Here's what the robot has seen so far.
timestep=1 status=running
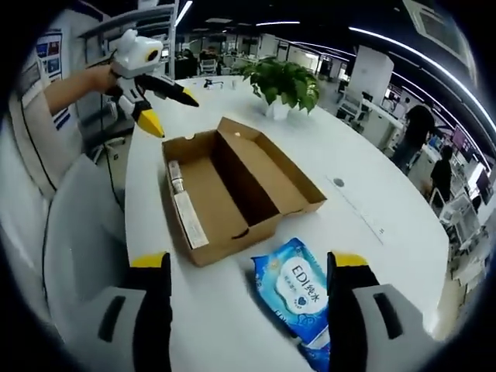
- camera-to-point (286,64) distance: 52 centimetres
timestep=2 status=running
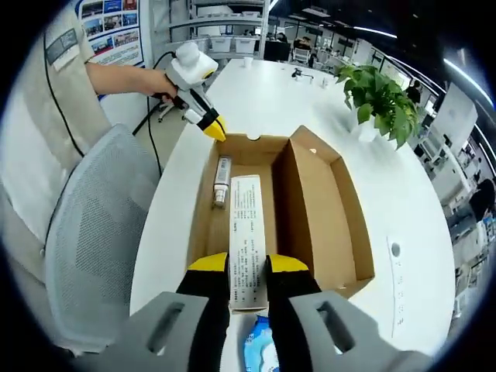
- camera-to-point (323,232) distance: 22 centimetres
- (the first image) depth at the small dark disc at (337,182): 47 centimetres
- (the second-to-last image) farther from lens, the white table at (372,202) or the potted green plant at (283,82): the potted green plant
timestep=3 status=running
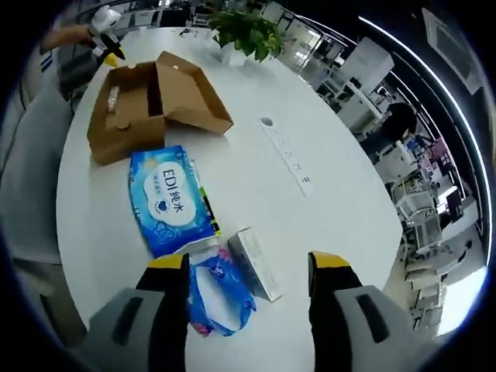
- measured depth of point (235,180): 34 centimetres
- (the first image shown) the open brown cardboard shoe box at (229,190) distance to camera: 39 centimetres
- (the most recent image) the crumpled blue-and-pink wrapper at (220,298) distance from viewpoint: 17 centimetres
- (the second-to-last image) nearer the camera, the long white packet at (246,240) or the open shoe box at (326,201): the long white packet
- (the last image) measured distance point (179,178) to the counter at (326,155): 47 centimetres
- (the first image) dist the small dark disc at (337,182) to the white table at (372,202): 15 centimetres
